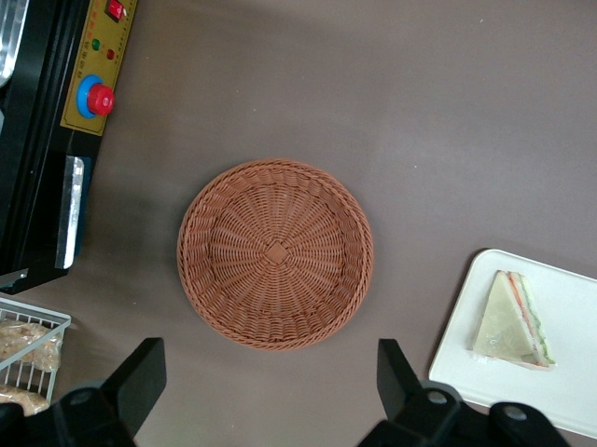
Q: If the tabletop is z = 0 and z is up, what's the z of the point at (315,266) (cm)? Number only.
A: 1.5
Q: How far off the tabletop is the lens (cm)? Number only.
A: 58.2
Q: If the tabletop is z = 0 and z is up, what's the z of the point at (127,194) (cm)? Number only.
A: 0.0
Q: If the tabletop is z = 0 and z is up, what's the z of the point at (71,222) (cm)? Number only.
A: 11.6
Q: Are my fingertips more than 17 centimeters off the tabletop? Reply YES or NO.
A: YES
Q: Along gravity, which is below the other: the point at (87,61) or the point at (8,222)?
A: point at (87,61)
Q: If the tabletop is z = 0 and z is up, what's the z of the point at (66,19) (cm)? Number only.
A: 13.0
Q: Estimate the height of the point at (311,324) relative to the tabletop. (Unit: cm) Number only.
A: 3.9
